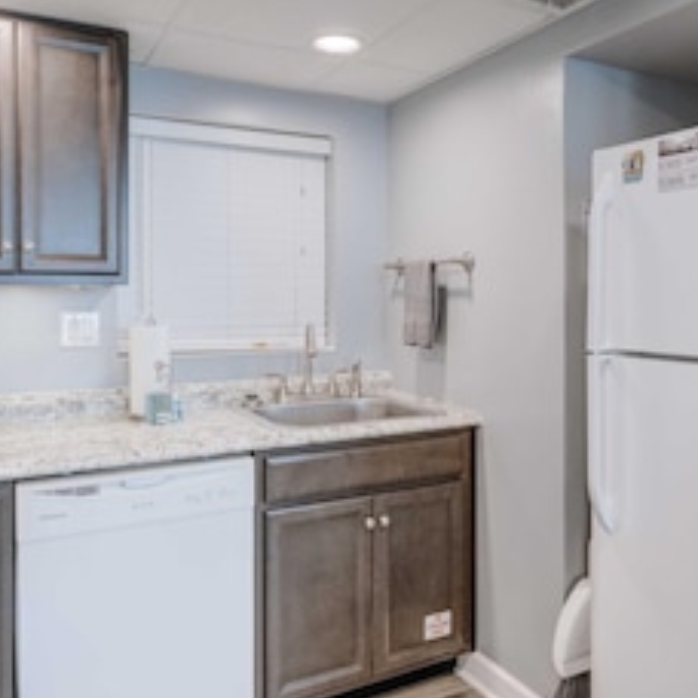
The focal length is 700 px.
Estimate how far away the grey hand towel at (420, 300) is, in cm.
280.9
